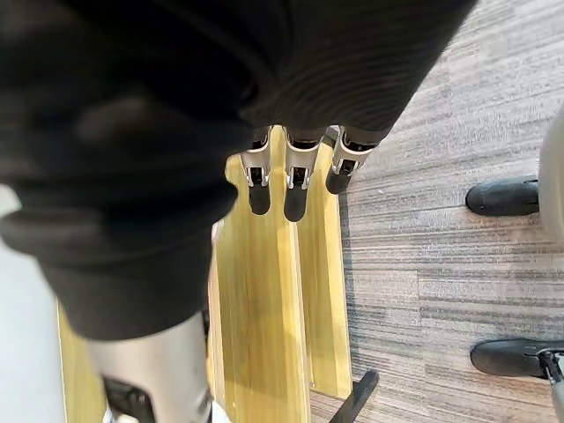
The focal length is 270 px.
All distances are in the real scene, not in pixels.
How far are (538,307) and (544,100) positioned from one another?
348mm

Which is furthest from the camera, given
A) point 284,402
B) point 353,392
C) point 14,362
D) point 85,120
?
point 353,392

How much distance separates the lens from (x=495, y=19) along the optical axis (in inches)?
18.40

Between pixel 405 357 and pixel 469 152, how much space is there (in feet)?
1.419

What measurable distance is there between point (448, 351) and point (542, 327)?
0.515ft

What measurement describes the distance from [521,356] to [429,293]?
0.163 meters

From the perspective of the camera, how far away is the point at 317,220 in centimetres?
56.4

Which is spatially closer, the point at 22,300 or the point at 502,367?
the point at 22,300

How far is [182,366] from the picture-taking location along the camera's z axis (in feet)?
0.200

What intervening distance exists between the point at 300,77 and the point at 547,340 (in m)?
0.628

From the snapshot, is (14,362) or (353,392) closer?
(14,362)

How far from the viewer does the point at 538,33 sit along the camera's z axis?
43.2 centimetres

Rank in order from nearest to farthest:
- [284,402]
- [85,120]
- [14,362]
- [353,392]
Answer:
[85,120], [14,362], [284,402], [353,392]

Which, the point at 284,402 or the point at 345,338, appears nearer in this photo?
the point at 284,402

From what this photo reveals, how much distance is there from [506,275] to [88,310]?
611 millimetres

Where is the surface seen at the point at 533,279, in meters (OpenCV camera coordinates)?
(0.438, 0.099, 0.441)

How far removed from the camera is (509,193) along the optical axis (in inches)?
17.64

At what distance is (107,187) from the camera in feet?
0.141

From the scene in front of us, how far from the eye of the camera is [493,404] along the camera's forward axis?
1.552 feet

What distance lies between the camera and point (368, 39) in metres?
0.046

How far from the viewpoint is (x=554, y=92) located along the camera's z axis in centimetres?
42.1

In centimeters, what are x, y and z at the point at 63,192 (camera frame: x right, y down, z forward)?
(-3.3, -0.5, 4.2)

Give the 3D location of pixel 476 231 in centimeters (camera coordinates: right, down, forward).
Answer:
(37.2, 1.9, 48.8)
